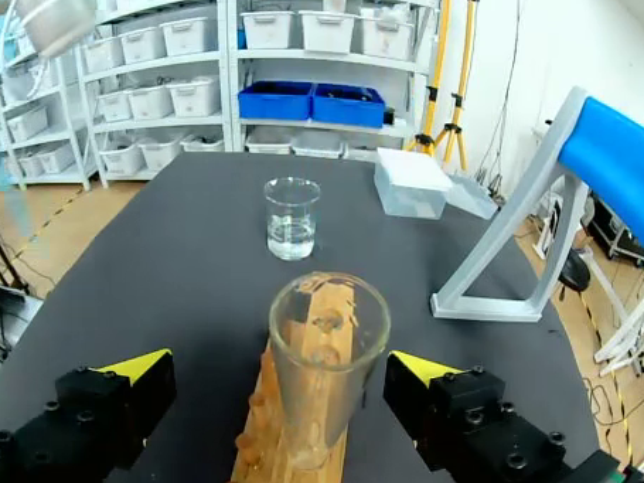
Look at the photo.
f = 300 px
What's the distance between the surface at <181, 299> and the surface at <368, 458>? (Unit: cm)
Somewhere around 24.7 centimeters.
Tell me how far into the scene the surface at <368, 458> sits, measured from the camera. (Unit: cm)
Close to 18.9 centimeters.
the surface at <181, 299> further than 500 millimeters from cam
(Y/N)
N
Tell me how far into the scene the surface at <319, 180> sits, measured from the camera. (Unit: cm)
54.4 centimeters from the camera.
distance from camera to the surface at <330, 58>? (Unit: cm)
It's roughly 141.7 centimeters from the lens.
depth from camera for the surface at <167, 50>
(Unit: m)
Roughly 1.390 meters from the viewpoint.
